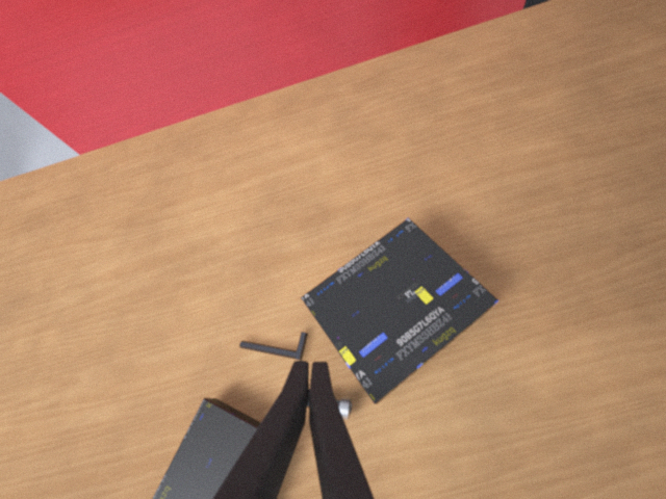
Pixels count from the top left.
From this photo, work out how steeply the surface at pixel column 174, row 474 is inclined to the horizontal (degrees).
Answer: 0
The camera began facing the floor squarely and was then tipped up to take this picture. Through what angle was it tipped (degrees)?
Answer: 29
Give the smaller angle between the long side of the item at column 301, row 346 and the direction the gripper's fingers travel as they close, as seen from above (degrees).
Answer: 11
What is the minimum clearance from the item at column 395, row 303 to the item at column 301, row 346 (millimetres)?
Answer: 11
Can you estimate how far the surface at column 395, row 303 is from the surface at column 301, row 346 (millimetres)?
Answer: 74
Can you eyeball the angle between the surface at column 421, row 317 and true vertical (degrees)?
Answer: 90
